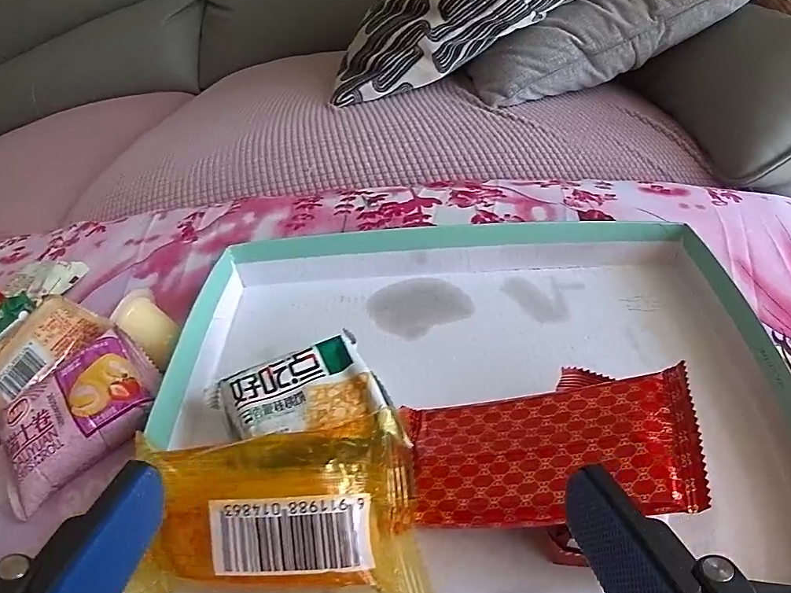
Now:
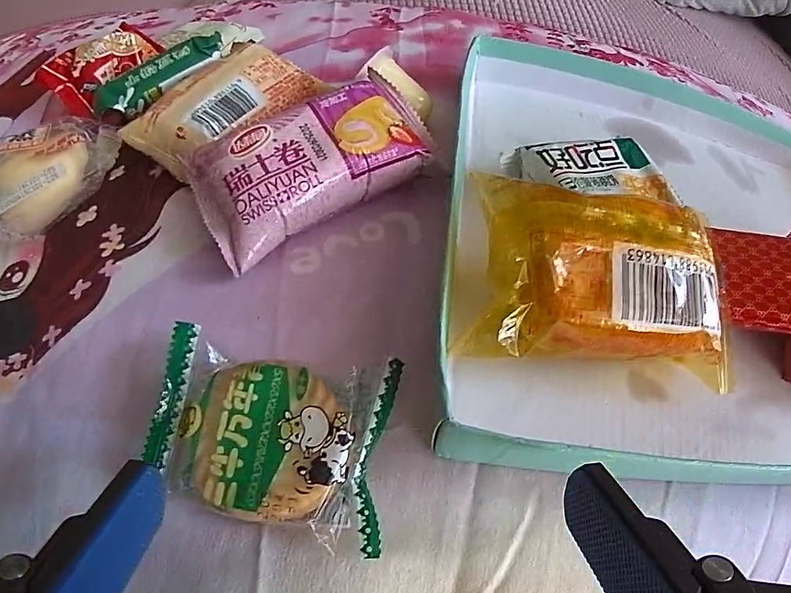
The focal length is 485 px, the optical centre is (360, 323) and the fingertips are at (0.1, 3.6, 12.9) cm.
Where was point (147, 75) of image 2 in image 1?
out of view
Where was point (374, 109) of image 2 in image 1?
[100, 370]
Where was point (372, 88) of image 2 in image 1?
[107, 345]
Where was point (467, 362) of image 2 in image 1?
out of view
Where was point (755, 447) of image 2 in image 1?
out of view
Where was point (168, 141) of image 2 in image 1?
out of view
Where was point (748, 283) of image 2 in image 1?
[470, 475]
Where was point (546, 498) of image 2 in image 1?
out of view
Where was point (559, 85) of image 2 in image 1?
[322, 270]
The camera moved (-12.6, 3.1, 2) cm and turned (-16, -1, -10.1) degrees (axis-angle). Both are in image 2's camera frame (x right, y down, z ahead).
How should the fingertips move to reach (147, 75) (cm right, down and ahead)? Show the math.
In image 1: out of view, so can't triangulate
Depth ~ 21.6 cm
Right of the camera ~ -11.4 cm
Down from the camera ~ -13.2 cm
From the fingertips = (right, down, depth) - fingertips = (-11.4, -13.2, 21.6) - (0.1, 3.6, 12.9) = (-11.5, -16.8, 8.7) cm
Between the fingers? no
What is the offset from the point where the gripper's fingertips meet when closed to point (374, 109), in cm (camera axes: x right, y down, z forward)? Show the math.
In image 1: (100, 370)
Lens distortion: too large to triangulate
Depth ~ 18.8 cm
Right of the camera ~ 0.6 cm
Down from the camera ~ -8.9 cm
From the fingertips = (right, down, depth) - fingertips = (0.6, -8.9, 18.8) - (0.1, 3.6, 12.9) = (0.5, -12.5, 5.9) cm
Between the fingers? no
